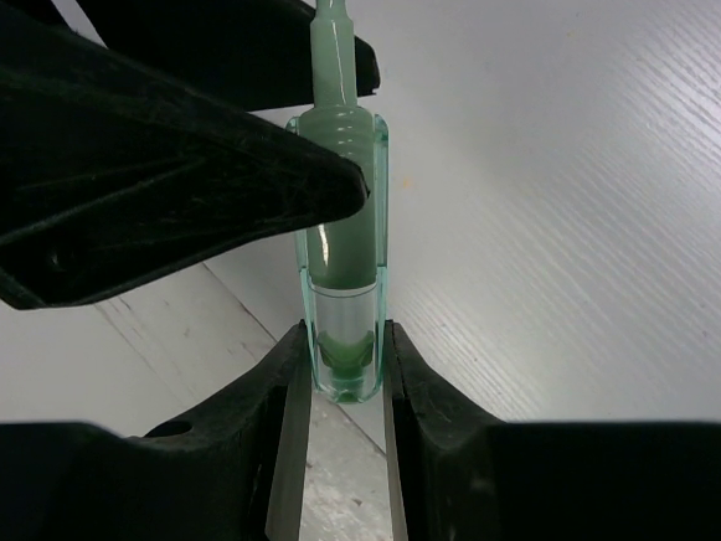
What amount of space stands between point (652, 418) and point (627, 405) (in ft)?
0.048

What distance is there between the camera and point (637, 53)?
0.240 meters

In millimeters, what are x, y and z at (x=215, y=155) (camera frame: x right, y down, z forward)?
(-29, -23, 99)

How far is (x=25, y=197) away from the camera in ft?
0.340

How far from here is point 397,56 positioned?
0.279 m

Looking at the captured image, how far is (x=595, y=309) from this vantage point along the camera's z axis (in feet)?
0.886

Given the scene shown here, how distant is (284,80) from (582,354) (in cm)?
22.6

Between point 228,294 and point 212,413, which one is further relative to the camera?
point 228,294

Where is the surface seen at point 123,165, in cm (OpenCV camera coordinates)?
(-4.9, -2.1, 10.0)

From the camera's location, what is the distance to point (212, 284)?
35.4 cm

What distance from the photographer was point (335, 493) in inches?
13.90

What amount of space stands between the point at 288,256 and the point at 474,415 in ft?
0.851

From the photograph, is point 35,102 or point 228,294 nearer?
point 35,102

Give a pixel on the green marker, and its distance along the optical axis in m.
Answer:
(344, 256), 0.136 m

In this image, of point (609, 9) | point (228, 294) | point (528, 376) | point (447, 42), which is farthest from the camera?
point (228, 294)

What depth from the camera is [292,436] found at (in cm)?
10.1

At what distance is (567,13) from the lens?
0.246 meters
